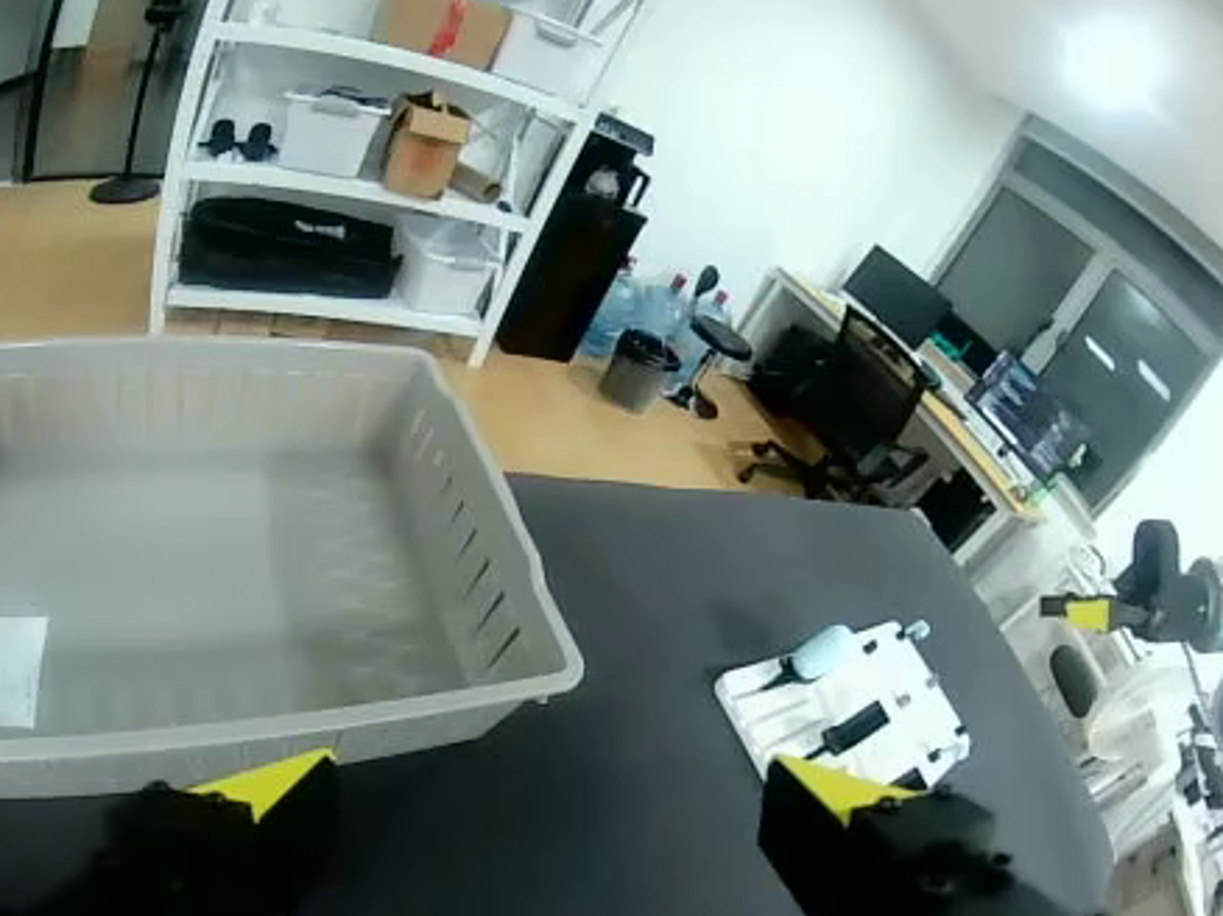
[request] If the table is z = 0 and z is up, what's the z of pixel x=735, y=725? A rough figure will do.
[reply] It's 0 centimeters up.
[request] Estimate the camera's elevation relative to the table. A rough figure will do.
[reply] It's 25 centimeters up.
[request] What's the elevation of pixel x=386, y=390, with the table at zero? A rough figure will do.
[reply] Its height is 5 centimeters.
